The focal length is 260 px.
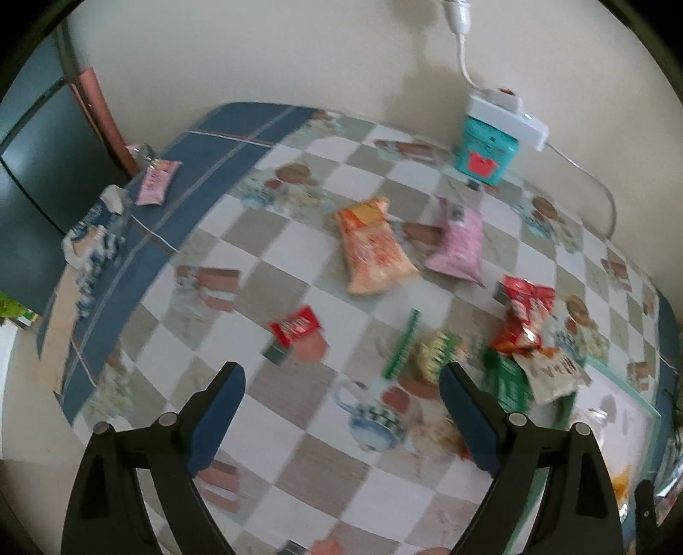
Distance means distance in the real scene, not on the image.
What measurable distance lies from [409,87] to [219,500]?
57.5 centimetres

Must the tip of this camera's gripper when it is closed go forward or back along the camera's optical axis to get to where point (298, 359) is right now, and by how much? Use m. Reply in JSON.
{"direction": "forward", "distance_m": 0.097}

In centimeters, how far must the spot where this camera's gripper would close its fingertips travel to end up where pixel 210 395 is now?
6.8

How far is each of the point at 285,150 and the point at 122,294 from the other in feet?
1.03

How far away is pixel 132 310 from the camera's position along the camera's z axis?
0.812 ft

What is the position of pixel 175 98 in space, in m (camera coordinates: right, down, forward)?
(-0.493, -0.580, 0.499)

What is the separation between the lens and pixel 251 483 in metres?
0.18

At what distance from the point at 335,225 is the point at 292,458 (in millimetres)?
241

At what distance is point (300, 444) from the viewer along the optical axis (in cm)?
19.5

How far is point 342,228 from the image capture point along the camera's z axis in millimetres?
258

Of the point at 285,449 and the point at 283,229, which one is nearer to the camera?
the point at 285,449

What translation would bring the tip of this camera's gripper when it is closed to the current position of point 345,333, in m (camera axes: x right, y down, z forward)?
(0.005, 0.002, 0.106)

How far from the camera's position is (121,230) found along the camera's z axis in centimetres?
28.5

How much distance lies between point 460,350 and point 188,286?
286mm

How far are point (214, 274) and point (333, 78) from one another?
1.259ft

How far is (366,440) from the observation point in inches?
7.71

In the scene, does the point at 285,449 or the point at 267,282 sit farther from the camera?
the point at 267,282

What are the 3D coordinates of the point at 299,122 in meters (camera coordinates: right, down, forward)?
(-0.074, -0.303, 0.390)

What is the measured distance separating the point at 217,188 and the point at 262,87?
0.971ft

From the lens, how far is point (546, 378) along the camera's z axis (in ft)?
0.58

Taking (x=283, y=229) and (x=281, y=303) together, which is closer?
(x=281, y=303)

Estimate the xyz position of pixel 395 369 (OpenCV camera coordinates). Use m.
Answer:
(0.047, 0.065, 0.215)

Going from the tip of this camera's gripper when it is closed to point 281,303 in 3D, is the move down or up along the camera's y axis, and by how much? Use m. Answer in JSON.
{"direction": "up", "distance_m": 0.025}

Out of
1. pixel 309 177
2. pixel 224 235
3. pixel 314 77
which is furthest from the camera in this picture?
pixel 314 77

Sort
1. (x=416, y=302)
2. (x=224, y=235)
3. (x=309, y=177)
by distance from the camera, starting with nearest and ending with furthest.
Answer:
(x=416, y=302) < (x=224, y=235) < (x=309, y=177)

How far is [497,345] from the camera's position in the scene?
0.692 feet

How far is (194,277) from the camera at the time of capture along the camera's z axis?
265 mm
